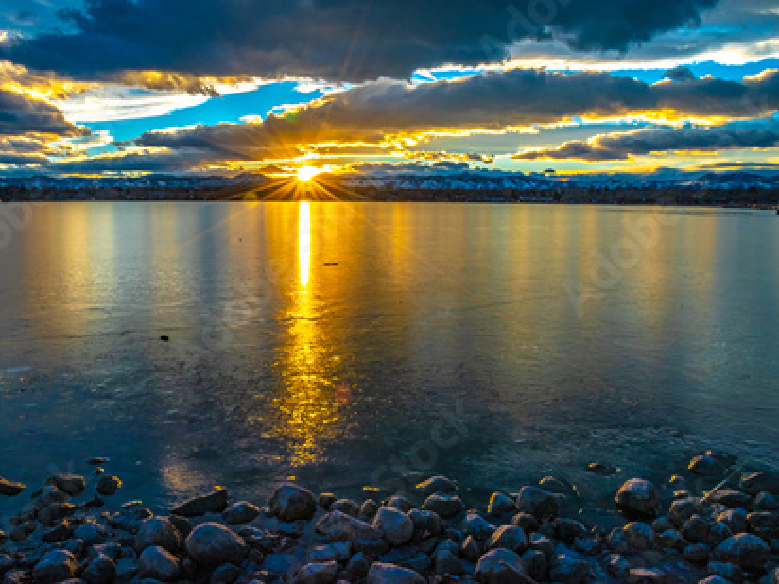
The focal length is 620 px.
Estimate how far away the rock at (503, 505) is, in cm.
699.2
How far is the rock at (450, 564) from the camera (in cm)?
600.4
